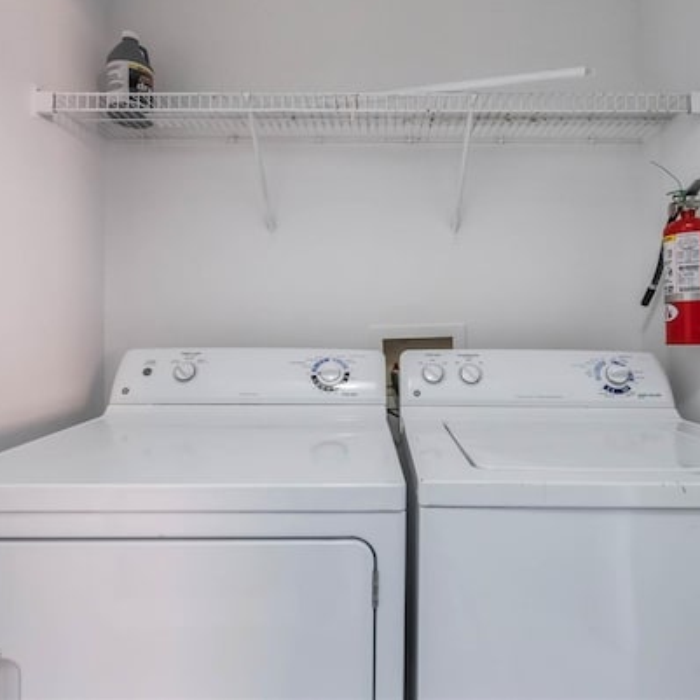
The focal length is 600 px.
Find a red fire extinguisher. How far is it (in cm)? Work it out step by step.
Pixel: (688, 271)
Opposite edges: (686, 189), (690, 343)
Size in pixels = √((690 - 686)² + (343 - 189)²) = 154 px
Actual size ≈ 32.1 cm
Distance from the camera = focal length · actual size / size in pixels = 600 · 32.1 / 154 = 125.1 cm
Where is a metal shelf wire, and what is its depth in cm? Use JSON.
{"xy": [369, 117], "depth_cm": 149.2}
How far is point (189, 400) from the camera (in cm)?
135.1
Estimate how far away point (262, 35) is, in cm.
161.7
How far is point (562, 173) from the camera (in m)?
1.622
